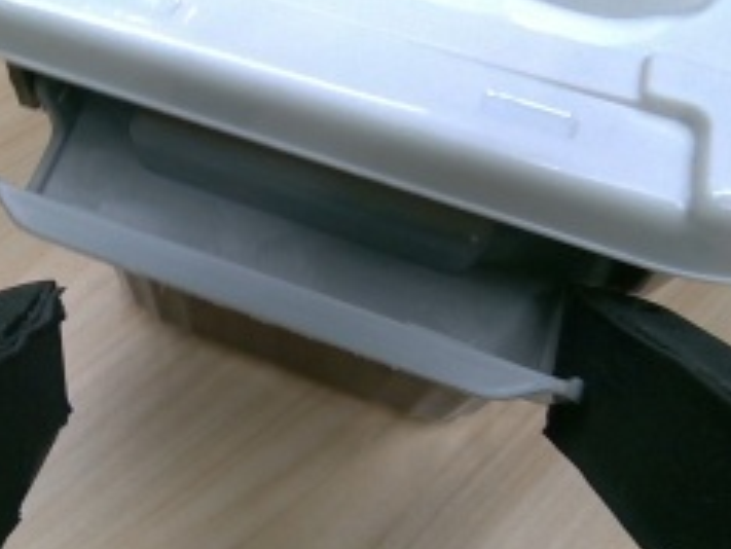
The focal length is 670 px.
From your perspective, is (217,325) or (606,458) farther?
(217,325)

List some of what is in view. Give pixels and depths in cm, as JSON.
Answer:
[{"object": "flipped-out grey latch", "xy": [276, 291], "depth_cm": 8.5}]

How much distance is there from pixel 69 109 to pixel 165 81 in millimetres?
25

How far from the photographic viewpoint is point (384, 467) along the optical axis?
0.640ft

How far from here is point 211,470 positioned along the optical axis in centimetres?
18.4

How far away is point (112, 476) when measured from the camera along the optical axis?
17.8 cm

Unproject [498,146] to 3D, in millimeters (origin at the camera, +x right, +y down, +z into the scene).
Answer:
(15, -15, 81)

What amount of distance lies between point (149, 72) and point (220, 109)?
1.1 cm

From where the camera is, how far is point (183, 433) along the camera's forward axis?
0.19 meters

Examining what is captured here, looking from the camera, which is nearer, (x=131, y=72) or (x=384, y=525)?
(x=131, y=72)

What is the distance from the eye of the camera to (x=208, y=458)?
18.6 cm

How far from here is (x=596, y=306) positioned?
9.3 centimetres

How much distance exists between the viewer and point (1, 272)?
204 mm

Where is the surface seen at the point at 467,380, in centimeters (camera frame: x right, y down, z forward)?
(1.2, 1.3, 8.4)

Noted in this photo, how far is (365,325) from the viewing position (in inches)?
3.30

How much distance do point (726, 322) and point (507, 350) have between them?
0.579ft

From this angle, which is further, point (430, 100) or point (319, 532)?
point (319, 532)

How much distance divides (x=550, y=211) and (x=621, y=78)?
0.71 inches
